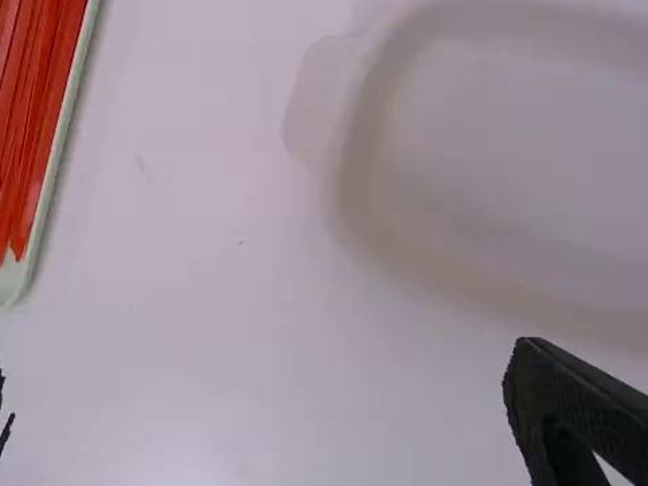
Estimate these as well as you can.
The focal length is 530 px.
Going 36 cm along the direction the fingers point: short of the shallow white dish at pixel (506,153) still? Answer: Nope
Is the shallow white dish at pixel (506,153) located on the left relative to the gripper in this image? Answer: Nope
